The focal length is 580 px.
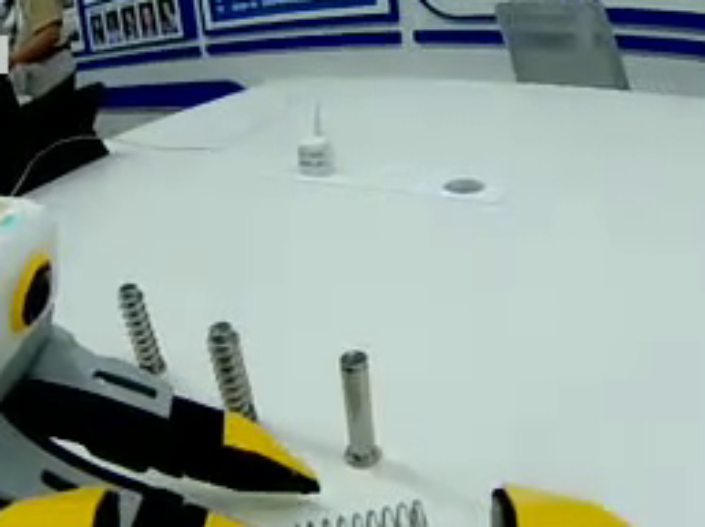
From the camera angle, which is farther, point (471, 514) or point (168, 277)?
point (168, 277)

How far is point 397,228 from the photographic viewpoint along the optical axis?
1.603 ft

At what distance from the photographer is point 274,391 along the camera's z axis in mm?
307

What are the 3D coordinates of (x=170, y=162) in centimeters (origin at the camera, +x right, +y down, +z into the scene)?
(-24.8, -13.7, 74.9)

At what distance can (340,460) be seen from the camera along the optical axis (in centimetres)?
25.8

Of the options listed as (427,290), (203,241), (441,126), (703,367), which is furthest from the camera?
(441,126)

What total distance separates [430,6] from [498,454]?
2.287m

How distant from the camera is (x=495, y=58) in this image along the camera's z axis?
217.8 cm

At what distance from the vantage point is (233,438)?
21.5cm

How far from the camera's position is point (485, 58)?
220.7 cm

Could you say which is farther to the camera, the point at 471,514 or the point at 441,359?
the point at 441,359

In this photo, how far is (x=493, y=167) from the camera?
61.2 cm

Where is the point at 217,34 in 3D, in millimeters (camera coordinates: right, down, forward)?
(-724, -1243, 2877)

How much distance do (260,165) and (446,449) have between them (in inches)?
20.10

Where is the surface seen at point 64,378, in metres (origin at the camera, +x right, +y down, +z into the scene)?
(-0.106, 0.045, 0.192)

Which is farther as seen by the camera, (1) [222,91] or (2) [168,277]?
(1) [222,91]

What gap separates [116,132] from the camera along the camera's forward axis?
12.438ft

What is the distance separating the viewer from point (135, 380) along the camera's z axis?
21.6 centimetres

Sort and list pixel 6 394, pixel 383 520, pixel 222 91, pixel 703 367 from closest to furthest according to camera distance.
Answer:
pixel 6 394 < pixel 383 520 < pixel 703 367 < pixel 222 91

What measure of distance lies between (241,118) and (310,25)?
1829 mm

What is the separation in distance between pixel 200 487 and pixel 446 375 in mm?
142

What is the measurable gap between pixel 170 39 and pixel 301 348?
3.211 metres

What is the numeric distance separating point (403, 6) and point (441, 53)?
260mm
